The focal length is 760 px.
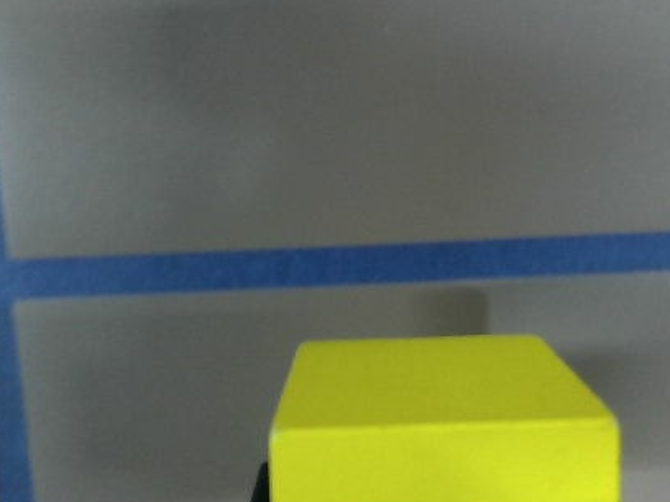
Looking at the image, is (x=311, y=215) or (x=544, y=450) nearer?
(x=544, y=450)

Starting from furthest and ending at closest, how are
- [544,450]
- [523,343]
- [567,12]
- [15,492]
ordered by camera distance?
[15,492]
[567,12]
[523,343]
[544,450]

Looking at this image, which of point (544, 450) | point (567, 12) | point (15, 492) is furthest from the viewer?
point (15, 492)

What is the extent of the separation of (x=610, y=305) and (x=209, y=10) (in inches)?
4.74

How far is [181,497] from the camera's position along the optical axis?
19.8 centimetres

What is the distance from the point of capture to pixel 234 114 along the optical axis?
181 mm

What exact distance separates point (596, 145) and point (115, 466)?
0.473 ft

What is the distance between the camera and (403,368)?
138 millimetres

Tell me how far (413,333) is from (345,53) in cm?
7.0

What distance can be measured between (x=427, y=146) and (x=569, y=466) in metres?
0.092

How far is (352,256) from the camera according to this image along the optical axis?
0.612ft

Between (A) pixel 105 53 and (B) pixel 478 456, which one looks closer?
(B) pixel 478 456

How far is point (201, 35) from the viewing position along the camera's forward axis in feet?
0.584

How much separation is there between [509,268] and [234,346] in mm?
71

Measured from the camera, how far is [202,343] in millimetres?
191

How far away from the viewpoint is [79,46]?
0.179 meters

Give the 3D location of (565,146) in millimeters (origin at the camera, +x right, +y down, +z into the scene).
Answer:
(56, -25, 181)

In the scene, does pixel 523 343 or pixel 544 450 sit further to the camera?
pixel 523 343

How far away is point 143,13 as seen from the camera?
17.8cm

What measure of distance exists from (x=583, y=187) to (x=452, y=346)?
0.195 ft

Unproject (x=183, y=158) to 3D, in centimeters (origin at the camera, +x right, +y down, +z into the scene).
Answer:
(-3.6, -2.2, 18.3)

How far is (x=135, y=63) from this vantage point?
0.590 ft

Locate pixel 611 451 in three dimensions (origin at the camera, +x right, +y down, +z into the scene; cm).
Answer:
(4.0, 2.9, 11.1)
